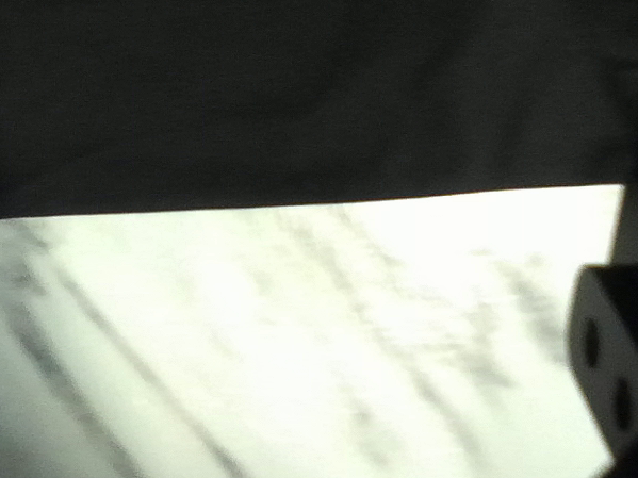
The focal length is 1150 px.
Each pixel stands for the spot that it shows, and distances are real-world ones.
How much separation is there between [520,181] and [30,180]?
178mm

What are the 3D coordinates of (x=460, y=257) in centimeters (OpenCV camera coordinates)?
(4.4, 0.6, 37.0)

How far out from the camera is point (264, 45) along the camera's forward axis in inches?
13.84

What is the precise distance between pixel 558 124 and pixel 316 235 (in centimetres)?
9.3

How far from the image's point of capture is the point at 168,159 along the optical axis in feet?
1.272

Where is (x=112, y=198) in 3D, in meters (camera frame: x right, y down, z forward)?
(-0.074, -0.014, 0.405)

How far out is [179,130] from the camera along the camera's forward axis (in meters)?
0.380

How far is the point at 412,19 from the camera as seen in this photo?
12.97 inches

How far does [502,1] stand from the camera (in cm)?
31.6

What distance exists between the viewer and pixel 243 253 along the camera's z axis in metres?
0.402

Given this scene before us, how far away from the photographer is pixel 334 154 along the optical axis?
1.188 feet

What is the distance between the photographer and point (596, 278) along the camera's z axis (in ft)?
0.471

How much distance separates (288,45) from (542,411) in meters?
0.149

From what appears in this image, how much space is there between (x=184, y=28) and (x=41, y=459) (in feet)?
0.784

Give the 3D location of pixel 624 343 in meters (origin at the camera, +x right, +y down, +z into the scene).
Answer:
(0.034, 0.012, 0.132)

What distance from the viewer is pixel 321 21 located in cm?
34.0

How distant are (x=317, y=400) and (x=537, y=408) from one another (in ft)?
0.266
